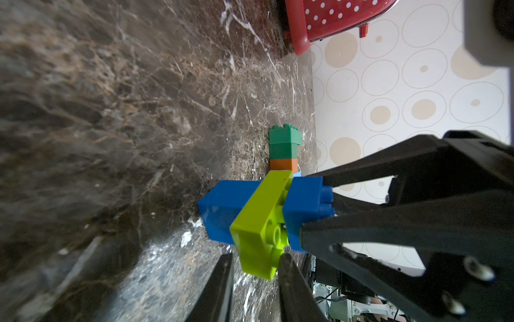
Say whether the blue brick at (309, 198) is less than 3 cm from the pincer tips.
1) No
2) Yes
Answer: 1
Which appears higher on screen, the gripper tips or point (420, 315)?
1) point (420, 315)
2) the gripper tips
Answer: 2
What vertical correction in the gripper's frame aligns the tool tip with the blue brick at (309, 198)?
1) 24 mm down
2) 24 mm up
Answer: 2
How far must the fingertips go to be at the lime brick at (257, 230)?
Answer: 19 mm
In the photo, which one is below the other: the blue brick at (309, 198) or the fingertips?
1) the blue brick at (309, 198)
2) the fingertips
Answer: 2
